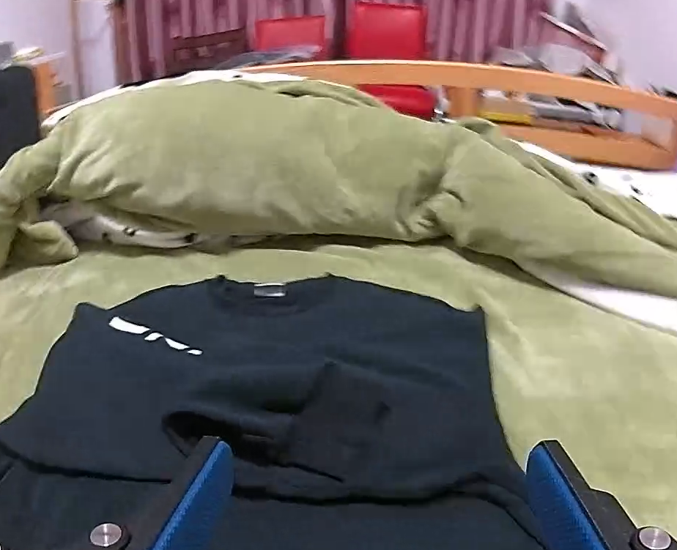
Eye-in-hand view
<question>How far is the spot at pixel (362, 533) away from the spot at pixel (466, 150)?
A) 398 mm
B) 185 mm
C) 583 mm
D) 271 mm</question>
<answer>C</answer>
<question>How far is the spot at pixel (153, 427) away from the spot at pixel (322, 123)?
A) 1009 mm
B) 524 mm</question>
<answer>B</answer>
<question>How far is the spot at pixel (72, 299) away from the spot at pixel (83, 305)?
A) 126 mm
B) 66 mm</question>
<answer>A</answer>
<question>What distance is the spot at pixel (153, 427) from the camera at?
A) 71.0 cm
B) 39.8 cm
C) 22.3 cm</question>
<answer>B</answer>
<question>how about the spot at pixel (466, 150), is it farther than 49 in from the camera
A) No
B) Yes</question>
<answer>A</answer>
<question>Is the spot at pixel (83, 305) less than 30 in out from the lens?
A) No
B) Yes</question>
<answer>B</answer>
